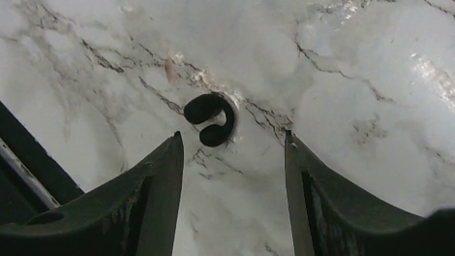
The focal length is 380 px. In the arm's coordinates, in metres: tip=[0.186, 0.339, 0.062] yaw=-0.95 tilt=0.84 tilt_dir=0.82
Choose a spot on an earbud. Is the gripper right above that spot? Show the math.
Earbud: pixel (208, 105)
Spot straight below the gripper: (257, 130)
Error right in the picture: about -0.023 m
Error up in the picture: about 0.014 m
Picture right, in the arm's axes = (cos(yaw), sin(yaw)) = (cos(-0.95), sin(-0.95)) = (0.582, -0.813)
Picture up, in the arm's axes = (-sin(yaw), cos(yaw)) = (0.813, 0.582)
Move = error right * picture right + error up * picture up = -0.023 * (0.582, -0.813) + 0.014 * (0.813, 0.582) = (-0.002, 0.027) m
New position = tip + move = (0.186, 0.339) + (-0.002, 0.027) = (0.184, 0.366) m
Length of the move = sqrt((-0.002)^2 + 0.027^2) = 0.027 m
Lined up (within 0.02 m)? 0.027 >= 0.02, so no
